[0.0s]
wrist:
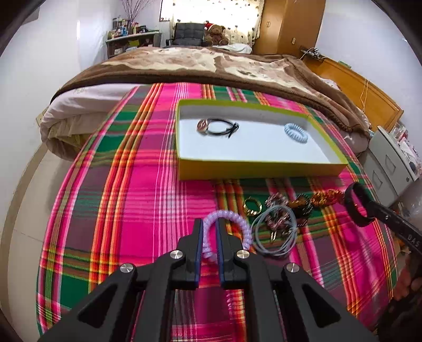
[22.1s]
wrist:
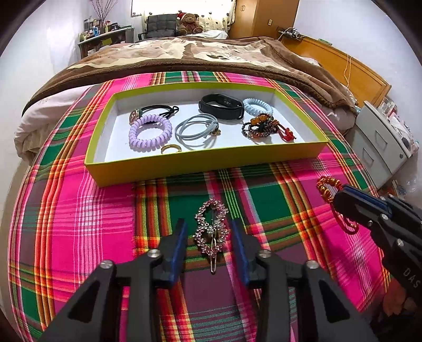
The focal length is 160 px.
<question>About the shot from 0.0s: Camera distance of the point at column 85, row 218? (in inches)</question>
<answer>about 5.2in</answer>
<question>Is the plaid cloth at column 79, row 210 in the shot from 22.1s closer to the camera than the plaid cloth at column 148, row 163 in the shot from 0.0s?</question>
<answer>yes</answer>
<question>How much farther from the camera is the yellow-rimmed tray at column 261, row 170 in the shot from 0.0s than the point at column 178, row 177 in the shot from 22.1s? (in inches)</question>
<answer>1.1in</answer>
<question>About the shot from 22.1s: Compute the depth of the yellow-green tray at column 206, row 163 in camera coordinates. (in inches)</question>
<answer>about 5.7in</answer>
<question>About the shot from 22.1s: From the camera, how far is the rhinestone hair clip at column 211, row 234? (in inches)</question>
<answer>about 4.7in</answer>
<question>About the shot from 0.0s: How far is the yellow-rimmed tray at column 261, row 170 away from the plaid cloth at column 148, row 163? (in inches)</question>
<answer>about 5.3in</answer>
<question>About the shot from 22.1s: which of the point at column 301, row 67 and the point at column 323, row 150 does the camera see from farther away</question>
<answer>the point at column 301, row 67</answer>
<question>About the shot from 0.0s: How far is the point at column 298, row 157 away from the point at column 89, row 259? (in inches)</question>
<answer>about 12.2in</answer>
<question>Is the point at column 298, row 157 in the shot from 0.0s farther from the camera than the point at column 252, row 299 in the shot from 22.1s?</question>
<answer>yes</answer>
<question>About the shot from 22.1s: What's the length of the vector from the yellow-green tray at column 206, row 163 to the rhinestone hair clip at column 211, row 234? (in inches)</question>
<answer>about 2.5in</answer>
